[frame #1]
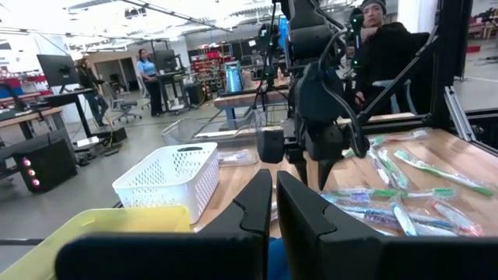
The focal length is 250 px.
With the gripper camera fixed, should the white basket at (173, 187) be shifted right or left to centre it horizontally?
right
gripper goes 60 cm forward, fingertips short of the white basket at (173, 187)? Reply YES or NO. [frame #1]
NO
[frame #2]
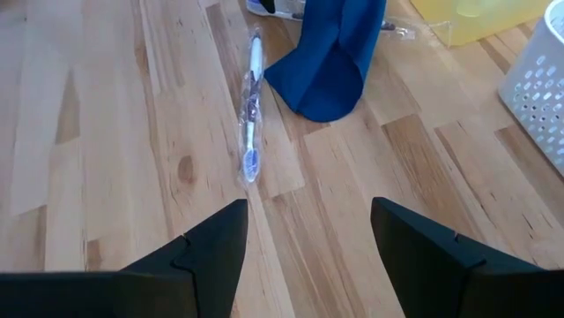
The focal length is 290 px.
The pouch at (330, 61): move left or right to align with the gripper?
left
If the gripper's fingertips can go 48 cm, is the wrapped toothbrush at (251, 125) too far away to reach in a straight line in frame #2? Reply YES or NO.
NO
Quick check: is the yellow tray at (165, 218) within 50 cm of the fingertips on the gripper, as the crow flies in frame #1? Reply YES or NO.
YES
